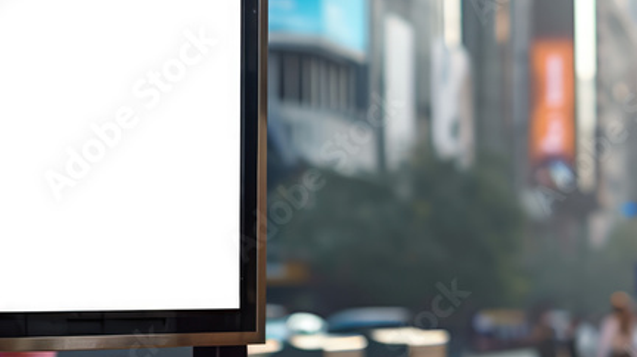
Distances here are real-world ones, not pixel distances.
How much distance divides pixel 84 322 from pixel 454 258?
60557 mm

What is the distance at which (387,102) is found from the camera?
7685 cm

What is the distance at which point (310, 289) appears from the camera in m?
67.0

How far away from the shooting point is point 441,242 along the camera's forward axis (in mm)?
64104

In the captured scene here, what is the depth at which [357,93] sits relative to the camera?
71.6 m

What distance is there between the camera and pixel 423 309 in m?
62.9

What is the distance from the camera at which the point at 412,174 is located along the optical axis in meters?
64.7

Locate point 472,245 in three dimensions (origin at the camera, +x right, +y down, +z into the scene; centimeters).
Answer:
(633, 276, 6482)

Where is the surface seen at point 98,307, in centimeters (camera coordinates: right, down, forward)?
(-54, 32, 400)

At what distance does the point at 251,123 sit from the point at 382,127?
72569 mm

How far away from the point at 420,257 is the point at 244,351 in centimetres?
5793

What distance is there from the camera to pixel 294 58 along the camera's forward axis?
6666 cm

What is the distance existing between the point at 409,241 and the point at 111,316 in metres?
58.2

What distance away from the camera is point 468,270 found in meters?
64.9

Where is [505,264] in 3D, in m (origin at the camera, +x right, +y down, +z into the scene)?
(7.83, 3.63, 66.24)

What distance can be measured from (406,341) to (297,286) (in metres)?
58.0

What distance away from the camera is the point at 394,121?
78803 millimetres
